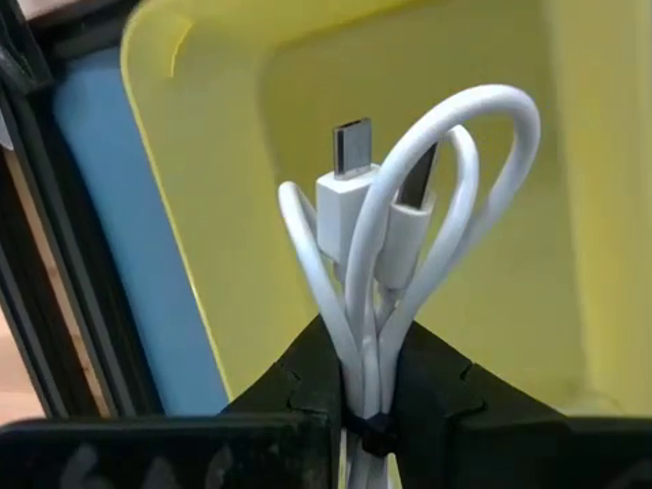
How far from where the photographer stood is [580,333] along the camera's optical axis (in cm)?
18.1

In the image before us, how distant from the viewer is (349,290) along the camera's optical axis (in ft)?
0.27

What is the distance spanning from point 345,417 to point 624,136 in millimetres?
146

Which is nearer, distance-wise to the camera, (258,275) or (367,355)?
(367,355)

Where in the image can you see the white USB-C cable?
(406, 204)

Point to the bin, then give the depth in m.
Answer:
[590, 204], 0.167 m

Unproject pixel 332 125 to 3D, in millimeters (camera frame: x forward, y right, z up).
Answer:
(185, 2, 50)

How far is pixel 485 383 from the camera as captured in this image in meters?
0.07

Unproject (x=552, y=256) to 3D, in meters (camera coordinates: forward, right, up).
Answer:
(0.176, 0.090, -0.005)

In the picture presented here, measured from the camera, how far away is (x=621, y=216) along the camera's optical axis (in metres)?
0.17

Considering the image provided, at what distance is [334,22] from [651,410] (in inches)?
8.01

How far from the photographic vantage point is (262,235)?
193mm

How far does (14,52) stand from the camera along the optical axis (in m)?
0.19

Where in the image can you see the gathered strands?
(361, 333)

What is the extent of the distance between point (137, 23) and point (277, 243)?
10.7 cm

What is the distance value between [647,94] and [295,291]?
15.9 cm

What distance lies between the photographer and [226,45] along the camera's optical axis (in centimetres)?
16.1

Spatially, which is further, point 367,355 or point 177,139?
point 177,139

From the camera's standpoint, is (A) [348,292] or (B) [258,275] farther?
(B) [258,275]

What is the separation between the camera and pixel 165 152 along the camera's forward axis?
0.454ft
